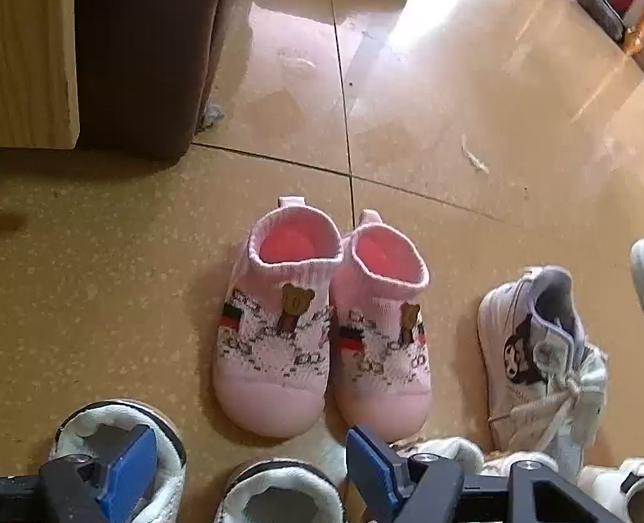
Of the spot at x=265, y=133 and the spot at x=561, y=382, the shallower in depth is the spot at x=561, y=382.
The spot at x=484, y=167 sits 48.4cm from the camera.
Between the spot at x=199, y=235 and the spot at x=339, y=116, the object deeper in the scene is the spot at x=339, y=116.
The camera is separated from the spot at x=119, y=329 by 26.3cm.
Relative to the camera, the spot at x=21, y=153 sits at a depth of 30.6cm.
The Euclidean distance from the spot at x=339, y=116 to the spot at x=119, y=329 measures 29.2cm.
